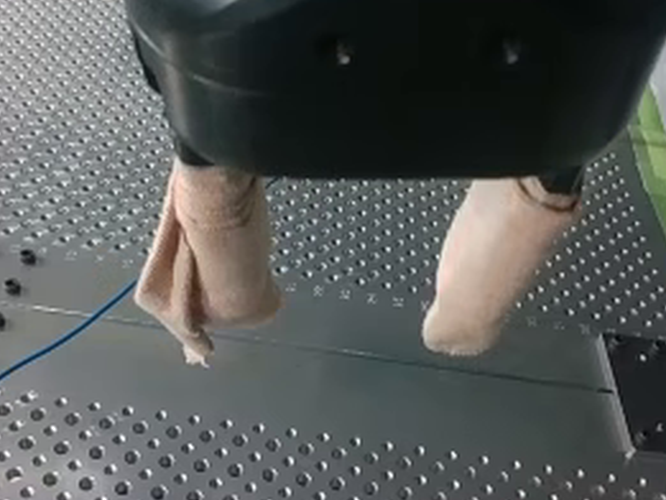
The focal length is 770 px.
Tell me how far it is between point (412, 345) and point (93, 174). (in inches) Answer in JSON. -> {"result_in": 11.5}
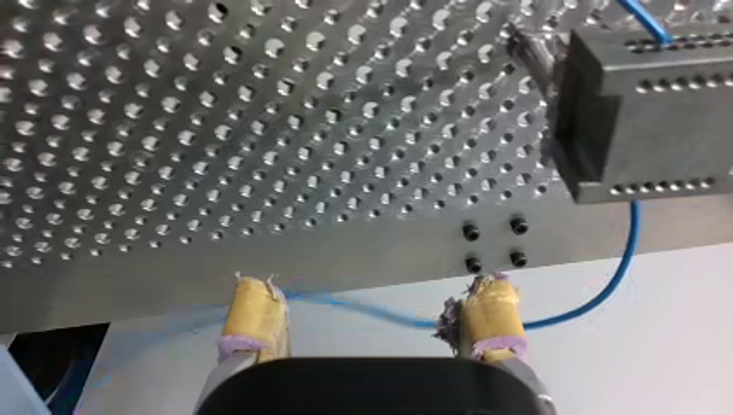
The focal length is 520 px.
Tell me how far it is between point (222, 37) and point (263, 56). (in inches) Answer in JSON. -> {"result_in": 0.8}
